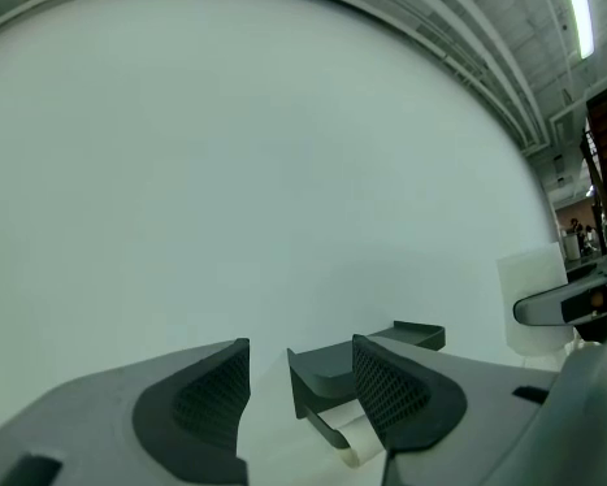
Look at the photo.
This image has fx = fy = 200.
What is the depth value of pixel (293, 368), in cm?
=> 18.8 cm.
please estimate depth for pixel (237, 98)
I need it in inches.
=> 10.6 in.
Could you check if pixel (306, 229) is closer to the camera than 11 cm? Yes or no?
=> No.
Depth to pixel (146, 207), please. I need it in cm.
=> 19.3 cm.
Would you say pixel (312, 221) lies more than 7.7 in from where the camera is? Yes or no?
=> Yes.
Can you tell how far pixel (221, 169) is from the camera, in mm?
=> 235 mm.
